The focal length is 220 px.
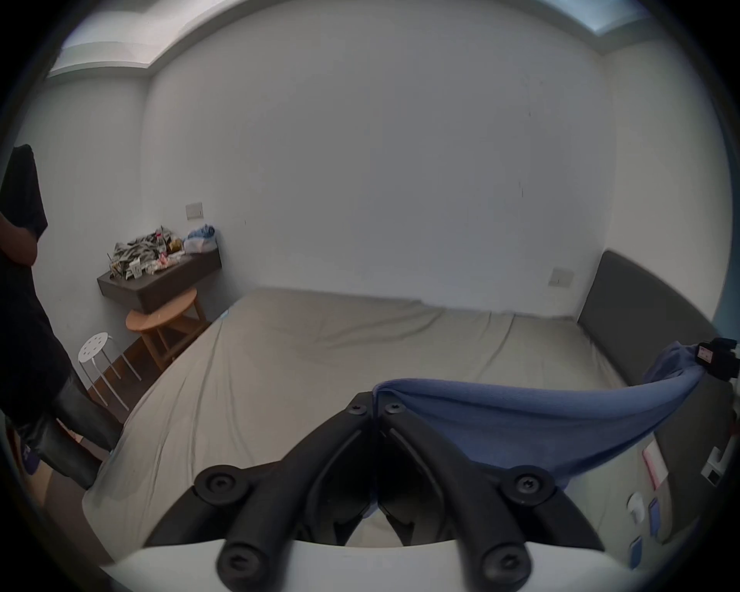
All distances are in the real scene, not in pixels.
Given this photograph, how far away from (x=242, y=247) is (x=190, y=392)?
0.87 meters

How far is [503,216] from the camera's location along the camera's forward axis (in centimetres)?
85.6

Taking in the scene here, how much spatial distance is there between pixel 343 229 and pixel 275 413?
822mm

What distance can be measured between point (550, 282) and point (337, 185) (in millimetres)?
1224

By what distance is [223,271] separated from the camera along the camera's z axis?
1.23 meters

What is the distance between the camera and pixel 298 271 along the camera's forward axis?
115.0 centimetres

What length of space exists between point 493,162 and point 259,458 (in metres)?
1.33

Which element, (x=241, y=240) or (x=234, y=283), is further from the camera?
(x=234, y=283)

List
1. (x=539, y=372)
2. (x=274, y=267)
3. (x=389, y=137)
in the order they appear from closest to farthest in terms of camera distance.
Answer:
(x=539, y=372), (x=389, y=137), (x=274, y=267)

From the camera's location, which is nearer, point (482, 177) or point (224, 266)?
point (482, 177)

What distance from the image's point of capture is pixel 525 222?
0.85m

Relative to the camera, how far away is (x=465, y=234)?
0.93 m

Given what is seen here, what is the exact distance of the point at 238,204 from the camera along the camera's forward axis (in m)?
1.00

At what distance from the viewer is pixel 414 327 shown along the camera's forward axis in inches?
36.63

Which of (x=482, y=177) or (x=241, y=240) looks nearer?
(x=482, y=177)

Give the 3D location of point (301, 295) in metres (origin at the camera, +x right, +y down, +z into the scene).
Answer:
(-0.368, -0.006, 1.138)

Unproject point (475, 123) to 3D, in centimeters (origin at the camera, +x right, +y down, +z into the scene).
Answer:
(45.5, -75.1, 68.4)

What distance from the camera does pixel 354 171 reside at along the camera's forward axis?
0.87 m

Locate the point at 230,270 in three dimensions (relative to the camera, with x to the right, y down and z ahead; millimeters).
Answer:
(-892, -167, 1215)

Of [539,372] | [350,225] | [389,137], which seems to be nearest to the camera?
[539,372]

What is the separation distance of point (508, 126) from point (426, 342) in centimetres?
104.1

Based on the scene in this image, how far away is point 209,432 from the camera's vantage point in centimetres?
42.7

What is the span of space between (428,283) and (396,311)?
0.22 meters
